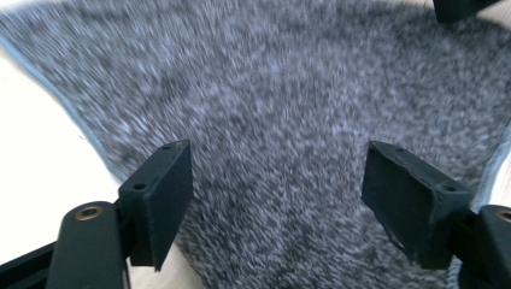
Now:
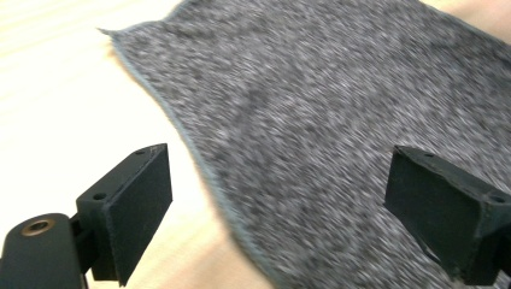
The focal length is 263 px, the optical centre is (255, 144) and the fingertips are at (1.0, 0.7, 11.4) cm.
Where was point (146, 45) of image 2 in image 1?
[41, 30]
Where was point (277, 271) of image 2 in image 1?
out of view
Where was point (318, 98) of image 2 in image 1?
[245, 84]
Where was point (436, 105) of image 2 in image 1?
[371, 87]
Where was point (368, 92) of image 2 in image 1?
[299, 76]
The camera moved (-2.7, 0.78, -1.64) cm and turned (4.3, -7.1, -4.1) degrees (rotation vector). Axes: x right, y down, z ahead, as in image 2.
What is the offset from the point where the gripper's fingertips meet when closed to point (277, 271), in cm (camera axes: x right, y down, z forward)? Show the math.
In image 1: out of view, so can't triangulate
Estimated depth: about 12.1 cm
Right of the camera = (x - centre x) * depth / focal length = (277 - 255) * 12.1 / 263 = 1.0 cm
Down from the camera = (y - centre y) * depth / focal length = (271 - 144) * 12.1 / 263 = 5.8 cm
Offset = (right, down, depth) - fingertips = (1.0, 5.8, 12.1) - (1.0, 0.7, 11.4) = (0.0, 5.1, 0.7) cm
Is that point where the fingertips would close? no
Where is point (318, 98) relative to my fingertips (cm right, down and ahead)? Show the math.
In image 1: (245, 84)
Lens distortion: small
With the camera's turn undone = (245, 84) rotated by (-4.3, 7.1, 4.1) degrees = (281, 105)
Parallax in x = 281 - 318 = -37 px
Pixels from centre = 281 - 255 = 26 px
Depth = (focal length * move right - pixels from centre * move ahead) / parallax = (263 * (-2.7) - 26 * (-1.64)) / (-37) = (-710.1 - (-42.64)) / (-37) = -667.46 / (-37) = 18.0 cm
Right of the camera = (x - centre x) * depth / focal length = (318 - 255) * 18.0 / 263 = 4.3 cm
Down from the camera = (y - centre y) * depth / focal length = (98 - 144) * 18.0 / 263 = -3.1 cm
Offset = (right, down, depth) - fingertips = (4.3, -3.1, 18.0) - (1.0, 0.7, 11.4) = (3.3, -3.8, 6.6) cm
Is that point where the fingertips would close? no
